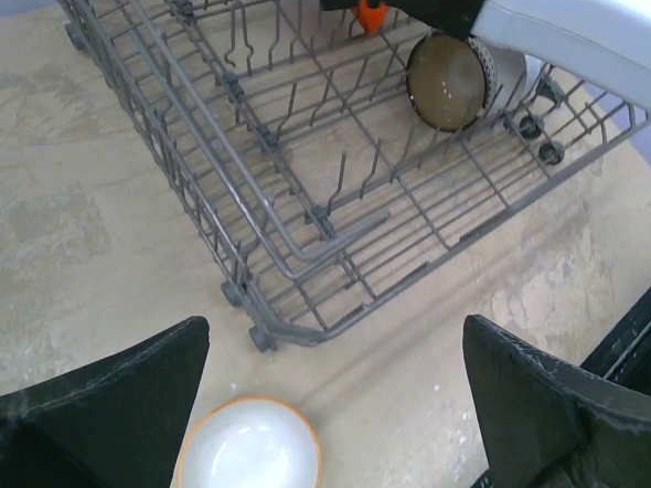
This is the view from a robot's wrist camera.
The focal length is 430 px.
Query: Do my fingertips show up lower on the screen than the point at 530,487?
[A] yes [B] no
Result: B
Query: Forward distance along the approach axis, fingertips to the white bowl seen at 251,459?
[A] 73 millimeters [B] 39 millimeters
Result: B
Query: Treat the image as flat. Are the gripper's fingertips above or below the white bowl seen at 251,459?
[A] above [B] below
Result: A
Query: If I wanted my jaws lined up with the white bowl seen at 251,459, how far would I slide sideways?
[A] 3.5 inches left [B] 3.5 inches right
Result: A
